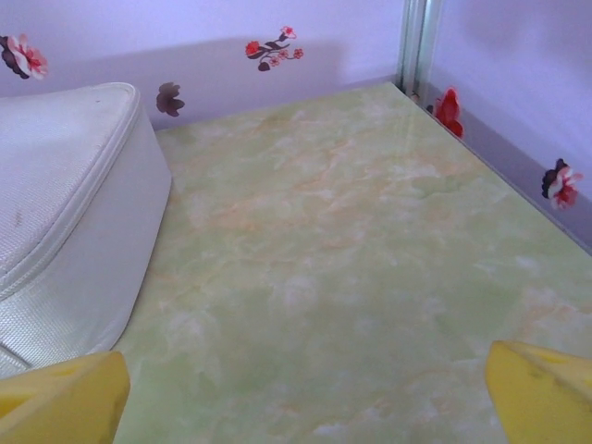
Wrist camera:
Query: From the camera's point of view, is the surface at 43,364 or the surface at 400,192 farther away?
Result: surface at 400,192
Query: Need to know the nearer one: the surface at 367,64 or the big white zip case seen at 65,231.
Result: big white zip case seen at 65,231
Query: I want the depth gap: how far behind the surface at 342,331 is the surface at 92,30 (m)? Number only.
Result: 0.143
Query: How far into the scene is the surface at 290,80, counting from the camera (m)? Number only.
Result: 0.456
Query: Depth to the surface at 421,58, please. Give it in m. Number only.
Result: 0.462
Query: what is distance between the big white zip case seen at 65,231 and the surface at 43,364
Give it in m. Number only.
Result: 0.077
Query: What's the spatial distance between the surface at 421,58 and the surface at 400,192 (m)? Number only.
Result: 0.250
